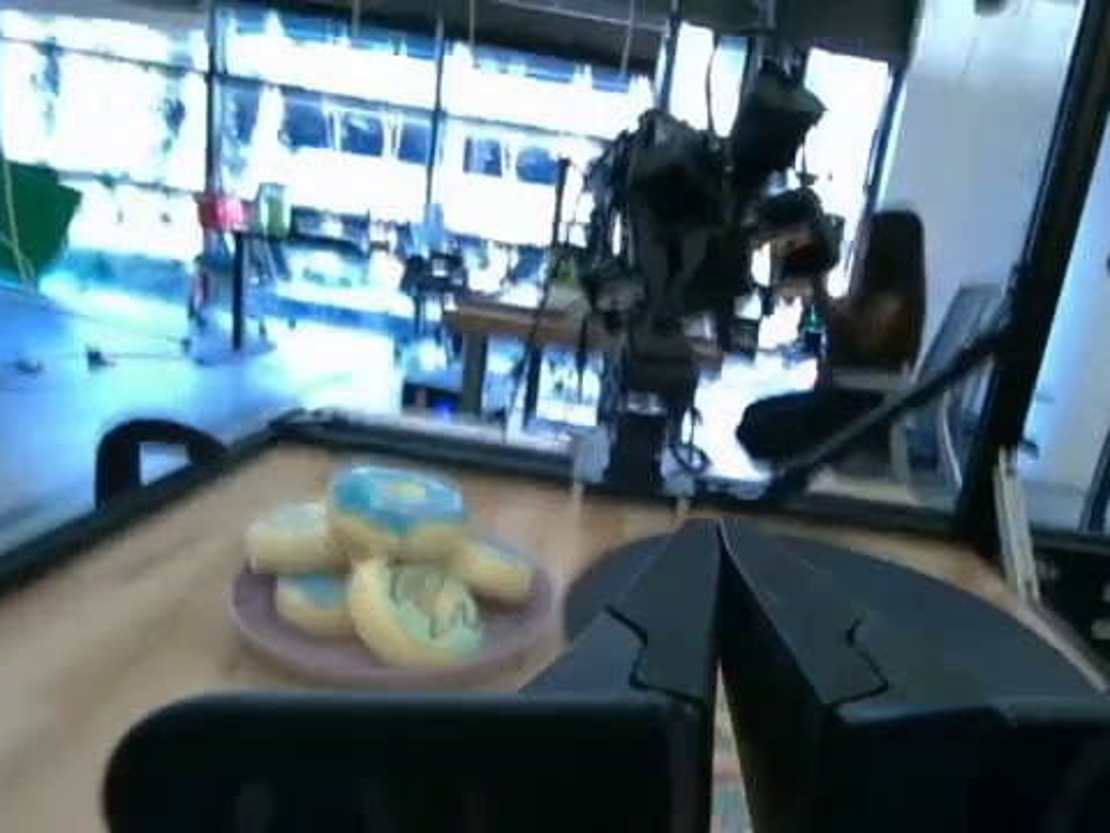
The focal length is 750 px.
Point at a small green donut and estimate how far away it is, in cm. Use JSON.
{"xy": [412, 609], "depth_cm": 40.2}
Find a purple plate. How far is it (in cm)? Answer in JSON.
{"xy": [327, 660], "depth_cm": 40.1}
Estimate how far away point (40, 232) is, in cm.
360.0
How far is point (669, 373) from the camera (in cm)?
73.5
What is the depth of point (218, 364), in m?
4.01
